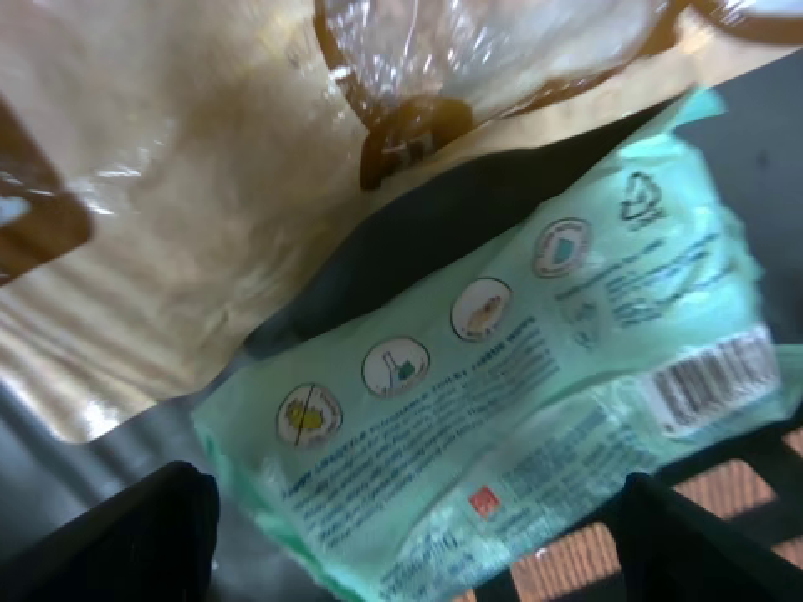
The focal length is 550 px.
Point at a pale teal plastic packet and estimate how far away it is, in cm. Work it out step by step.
Location: (429, 437)
Opposite edges: (278, 539), (746, 250)
Size in pixels = √((746 − 278)² + (539 − 250)²) = 550 px
Physical size ≈ 11.4 cm
Depth = focal length × physical size ÷ size in pixels = 550 × 11.4 ÷ 550 = 11.4 cm
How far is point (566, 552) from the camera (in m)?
0.129
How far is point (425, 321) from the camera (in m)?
0.107
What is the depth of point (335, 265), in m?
0.123
